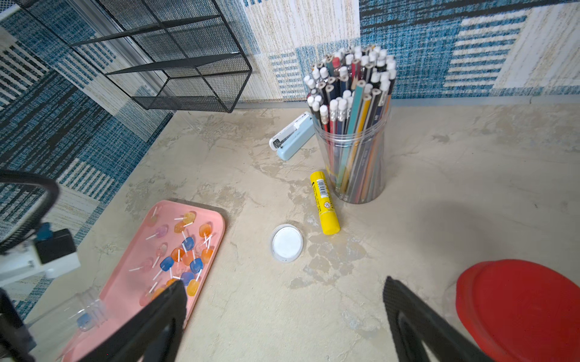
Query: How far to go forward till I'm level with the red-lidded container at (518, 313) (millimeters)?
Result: 26
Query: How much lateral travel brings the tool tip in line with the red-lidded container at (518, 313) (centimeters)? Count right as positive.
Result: 16.0
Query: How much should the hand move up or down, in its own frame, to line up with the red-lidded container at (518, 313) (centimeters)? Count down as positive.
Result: 5.3
